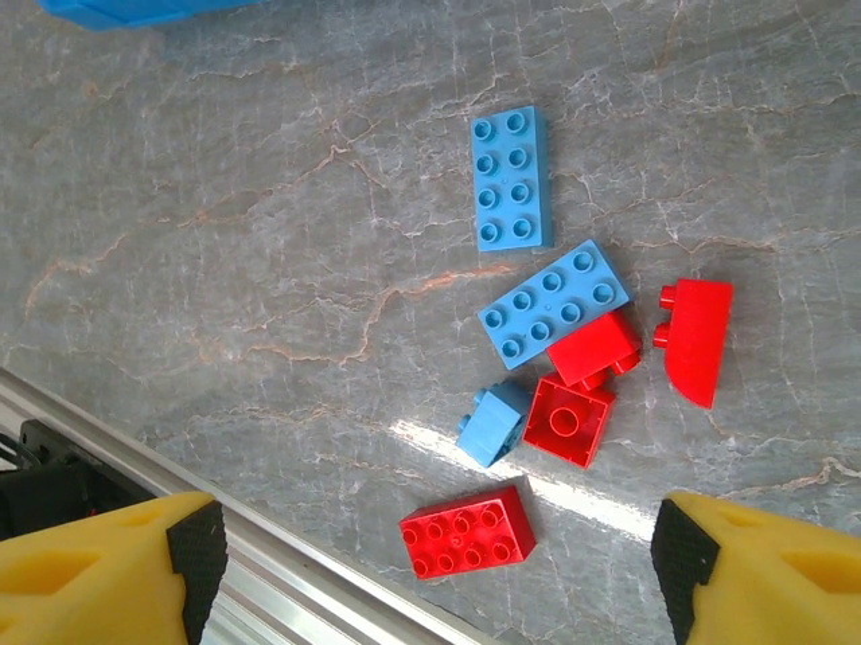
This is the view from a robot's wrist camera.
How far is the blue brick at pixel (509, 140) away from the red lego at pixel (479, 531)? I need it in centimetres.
The segment joining the blue brick at pixel (509, 140) and the red lego at pixel (479, 531) has a length of 18.8 cm.
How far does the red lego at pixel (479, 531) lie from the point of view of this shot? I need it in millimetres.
The red lego at pixel (479, 531) lies at roughly 258 mm from the camera.
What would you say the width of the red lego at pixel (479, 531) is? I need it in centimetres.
The red lego at pixel (479, 531) has a width of 3.3 cm.
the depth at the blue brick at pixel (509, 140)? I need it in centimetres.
Relative to the camera, the blue brick at pixel (509, 140) sits at a depth of 24.3 cm.
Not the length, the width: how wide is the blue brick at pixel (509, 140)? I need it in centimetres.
The real-world width of the blue brick at pixel (509, 140) is close to 3.4 cm.
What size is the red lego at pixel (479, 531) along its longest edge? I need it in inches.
The length of the red lego at pixel (479, 531) is about 2.6 in.
